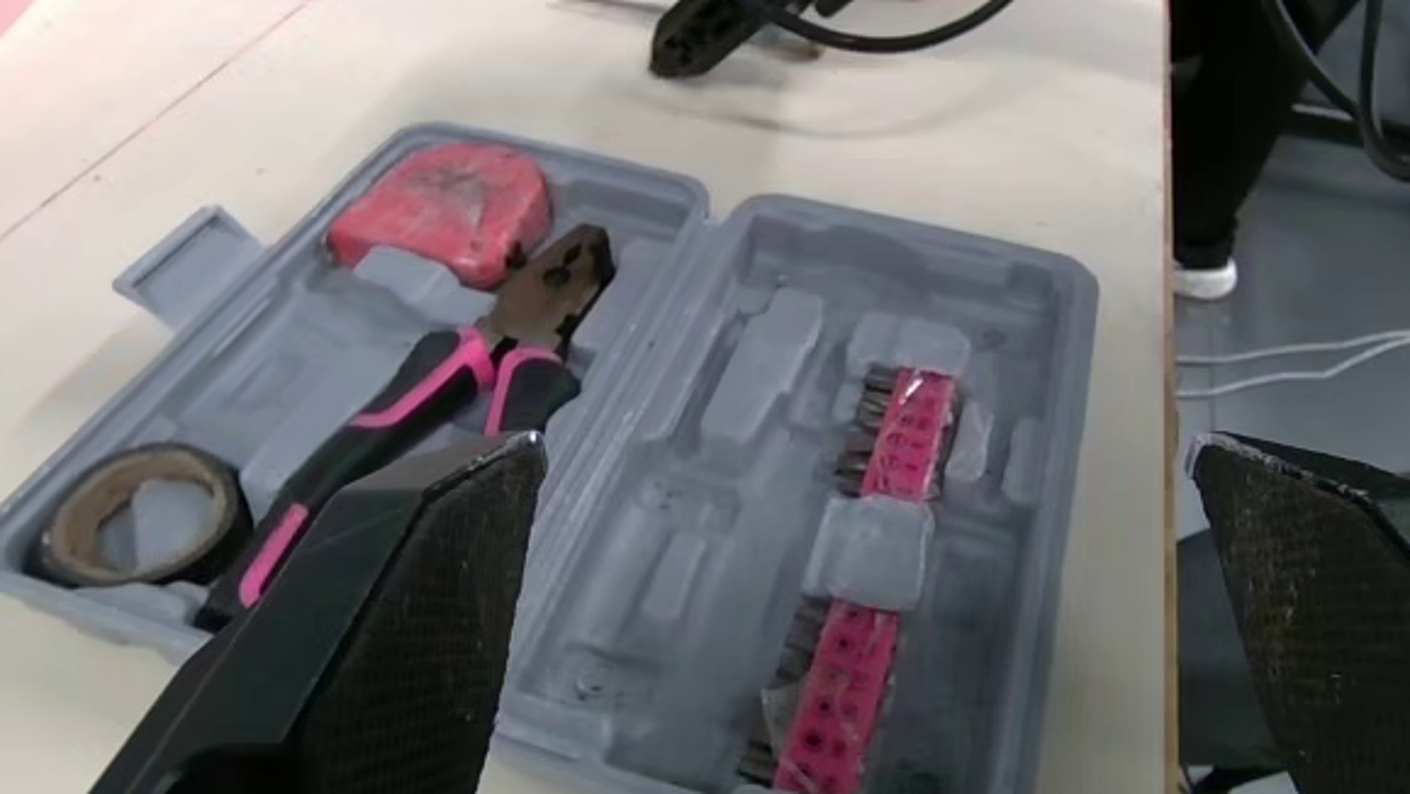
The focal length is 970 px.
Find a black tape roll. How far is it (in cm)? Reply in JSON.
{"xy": [66, 551], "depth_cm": 23.3}
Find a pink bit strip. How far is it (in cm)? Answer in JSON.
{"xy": [468, 356], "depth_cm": 26.8}
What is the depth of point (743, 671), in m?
0.221
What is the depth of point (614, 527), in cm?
24.7
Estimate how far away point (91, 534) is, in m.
0.237
